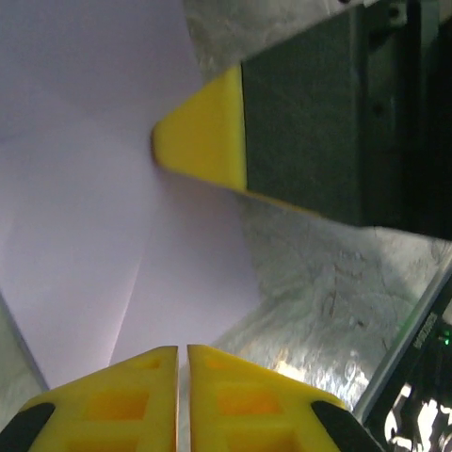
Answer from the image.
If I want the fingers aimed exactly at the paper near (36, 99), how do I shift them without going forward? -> 1.7 inches to the left, then 2.3 inches up
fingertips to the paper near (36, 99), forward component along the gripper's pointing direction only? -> 1.7 inches
